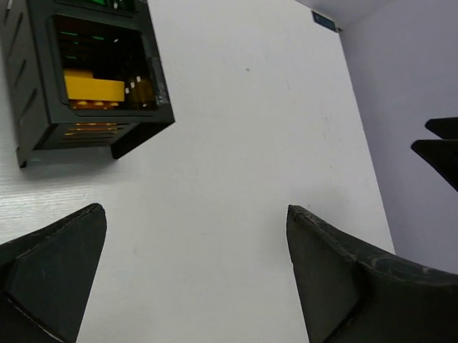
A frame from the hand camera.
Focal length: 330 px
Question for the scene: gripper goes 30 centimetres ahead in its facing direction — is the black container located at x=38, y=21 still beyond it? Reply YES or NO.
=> NO
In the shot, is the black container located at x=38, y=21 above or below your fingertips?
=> Above
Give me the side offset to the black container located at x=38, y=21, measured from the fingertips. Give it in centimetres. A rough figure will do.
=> Left: 12 centimetres
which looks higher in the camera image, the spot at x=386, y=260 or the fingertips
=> The fingertips
